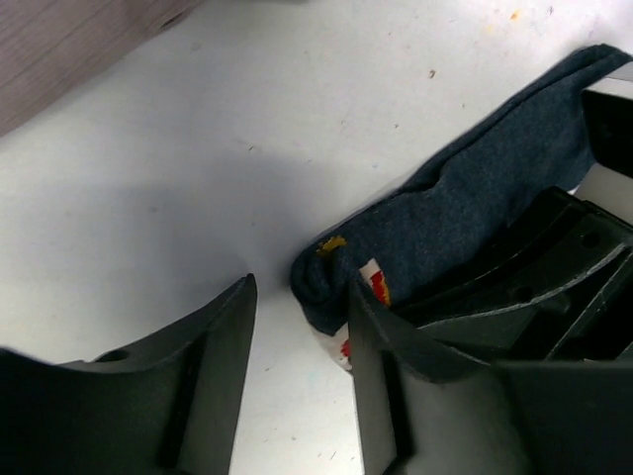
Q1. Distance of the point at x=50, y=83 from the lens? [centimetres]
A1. approximately 9.0 cm

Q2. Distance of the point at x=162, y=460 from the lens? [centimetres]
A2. approximately 6.6 cm

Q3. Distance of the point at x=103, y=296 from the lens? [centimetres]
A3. approximately 12.5 cm

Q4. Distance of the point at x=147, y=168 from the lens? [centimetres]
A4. approximately 11.2 cm

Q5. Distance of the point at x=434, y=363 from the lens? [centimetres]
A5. approximately 7.1 cm

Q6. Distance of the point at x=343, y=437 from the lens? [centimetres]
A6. approximately 25.7 cm

